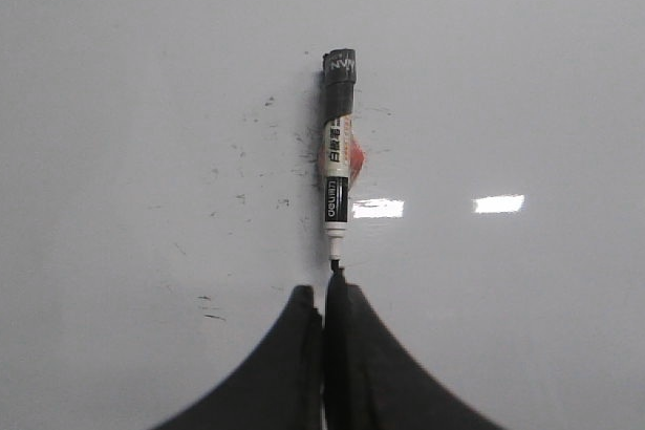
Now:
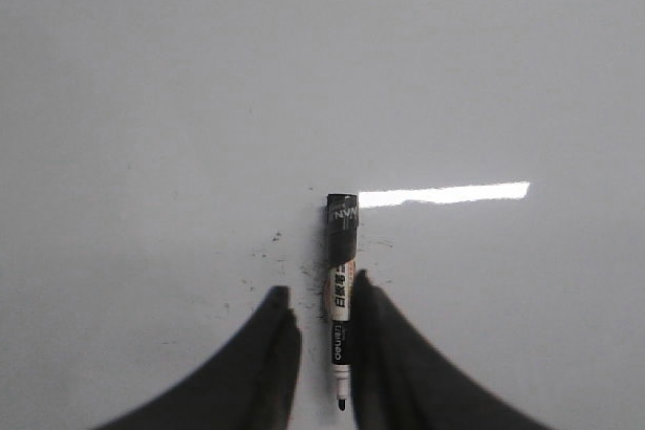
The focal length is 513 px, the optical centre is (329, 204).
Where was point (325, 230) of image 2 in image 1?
[321, 94]
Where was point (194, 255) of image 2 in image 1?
[182, 117]
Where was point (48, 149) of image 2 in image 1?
[33, 5]
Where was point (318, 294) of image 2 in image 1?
[312, 161]
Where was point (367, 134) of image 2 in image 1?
out of view
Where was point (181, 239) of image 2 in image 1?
[169, 101]
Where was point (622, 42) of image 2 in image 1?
out of view
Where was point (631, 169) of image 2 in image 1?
[639, 38]
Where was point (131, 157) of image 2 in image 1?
[118, 15]
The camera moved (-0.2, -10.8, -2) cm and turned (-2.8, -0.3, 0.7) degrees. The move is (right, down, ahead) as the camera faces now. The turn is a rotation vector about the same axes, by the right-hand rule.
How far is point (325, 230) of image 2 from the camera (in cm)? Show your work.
Same point in image 1: (321, 94)
Lens distortion: small
Corrected for the turn = (321, 94) rotated by (2.8, 0.3, -0.7) degrees = (322, 68)
Shift in y = 68 − 230 = -162 px
Pixels from centre = 68 − 204 = -136 px
Depth = (focal length × move down − pixels from centre × move ahead) / shift = (513 × (-10.8) − (-136) × (-2)) / (-162) = (-5540.4 − 272) / (-162) = -5812.4 / (-162) = 35.9 cm
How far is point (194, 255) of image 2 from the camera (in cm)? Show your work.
Same point in image 1: (182, 117)
Lens distortion: small
Corrected for the turn = (182, 117) rotated by (2.8, 0.3, -0.7) degrees = (182, 93)
Shift in y = 93 − 255 = -162 px
Pixels from centre = 93 − 204 = -111 px
Depth = (focal length × move down − pixels from centre × move ahead) / shift = (513 × (-10.8) − (-111) × (-2)) / (-162) = (-5540.4 − 222) / (-162) = -5762.4 / (-162) = 35.6 cm
